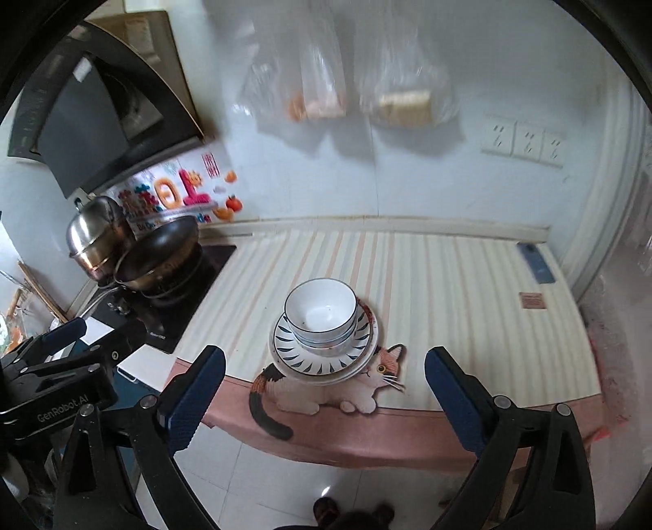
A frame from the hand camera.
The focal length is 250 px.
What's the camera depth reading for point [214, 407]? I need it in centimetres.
41 cm
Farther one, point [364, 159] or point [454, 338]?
point [364, 159]
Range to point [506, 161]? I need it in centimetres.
45 cm
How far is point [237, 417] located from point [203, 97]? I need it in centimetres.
75 cm
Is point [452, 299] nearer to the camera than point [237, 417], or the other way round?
point [237, 417]
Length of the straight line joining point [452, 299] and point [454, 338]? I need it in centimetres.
10 cm
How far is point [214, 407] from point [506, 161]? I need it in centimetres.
85 cm
